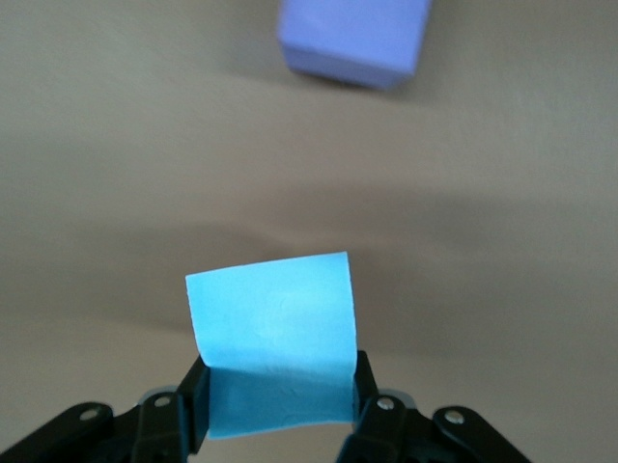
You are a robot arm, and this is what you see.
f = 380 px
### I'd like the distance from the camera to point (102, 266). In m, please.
Approx. 0.245 metres

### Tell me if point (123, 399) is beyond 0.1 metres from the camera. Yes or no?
Yes

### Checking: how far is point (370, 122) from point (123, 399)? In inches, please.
Approx. 10.2 inches

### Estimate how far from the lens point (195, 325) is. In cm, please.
Approx. 13.9 centimetres

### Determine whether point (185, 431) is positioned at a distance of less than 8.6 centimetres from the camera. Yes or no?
No

